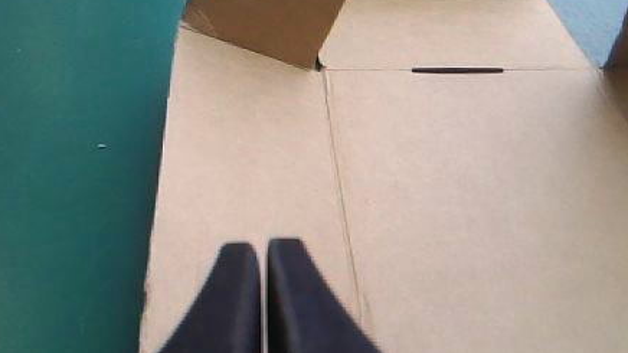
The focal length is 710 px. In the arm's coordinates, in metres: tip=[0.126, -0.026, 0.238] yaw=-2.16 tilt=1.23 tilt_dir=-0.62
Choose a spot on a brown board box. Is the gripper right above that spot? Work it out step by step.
Brown board box: pixel (509, 216)
Going straight down, the gripper lands: below the picture
Gap right in the picture ≈ 0.140 m
Gap up in the picture ≈ 0.168 m
Picture right, in the arm's axes = (cos(yaw), sin(yaw)) = (cos(-2.16), sin(-2.16)) = (-0.556, -0.831)
Picture up, in the arm's axes = (-sin(yaw), cos(yaw)) = (0.831, -0.556)
Move = gap right × picture right + gap up × picture up = 0.140 × (-0.556, -0.831) + 0.168 × (0.831, -0.556) = (0.062, -0.210) m
Goal = tip + move = (0.126, -0.026) + (0.062, -0.210) = (0.188, -0.236) m
Distance to move = √(0.062² + (-0.210)²) = 0.219 m
Lined up (within 0.02 m)? 0.219 ≥ 0.02, so no
